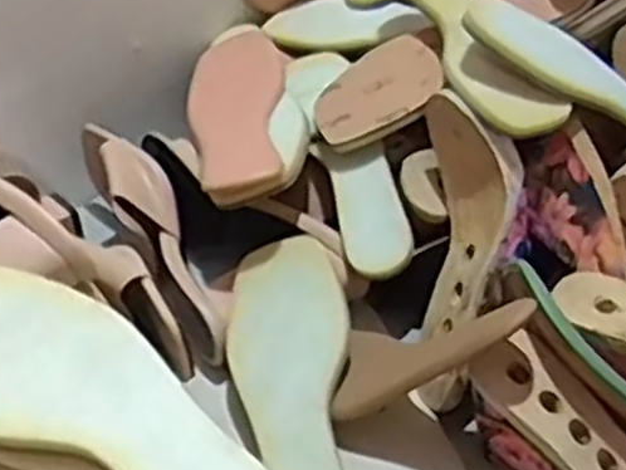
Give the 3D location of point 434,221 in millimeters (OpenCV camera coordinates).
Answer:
(95, -10, 756)

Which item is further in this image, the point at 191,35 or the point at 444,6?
the point at 191,35

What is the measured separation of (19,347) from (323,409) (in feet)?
0.82

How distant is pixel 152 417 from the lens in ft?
1.44

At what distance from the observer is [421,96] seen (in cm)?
75.6

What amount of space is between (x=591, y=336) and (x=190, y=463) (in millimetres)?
318

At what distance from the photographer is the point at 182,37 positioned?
882 millimetres

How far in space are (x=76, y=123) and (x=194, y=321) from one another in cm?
21.5

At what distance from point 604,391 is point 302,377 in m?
0.21

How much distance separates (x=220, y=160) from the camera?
0.77m

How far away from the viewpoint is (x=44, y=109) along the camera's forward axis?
81.2 cm

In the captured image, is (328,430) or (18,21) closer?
(328,430)

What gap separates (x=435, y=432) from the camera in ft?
2.27

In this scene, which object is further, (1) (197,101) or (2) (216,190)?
(1) (197,101)

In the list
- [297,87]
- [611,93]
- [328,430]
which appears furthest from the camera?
[297,87]

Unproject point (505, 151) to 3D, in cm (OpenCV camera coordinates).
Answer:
(13.8, -6.0, 68.7)

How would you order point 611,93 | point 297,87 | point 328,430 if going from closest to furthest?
point 328,430, point 611,93, point 297,87

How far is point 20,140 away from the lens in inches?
32.05

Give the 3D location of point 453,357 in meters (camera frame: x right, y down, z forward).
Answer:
(0.093, 0.081, 0.637)

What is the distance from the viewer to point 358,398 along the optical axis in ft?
2.23

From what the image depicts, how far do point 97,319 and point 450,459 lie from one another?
297 mm

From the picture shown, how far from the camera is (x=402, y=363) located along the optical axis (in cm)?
67.4

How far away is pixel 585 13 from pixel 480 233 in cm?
21.8
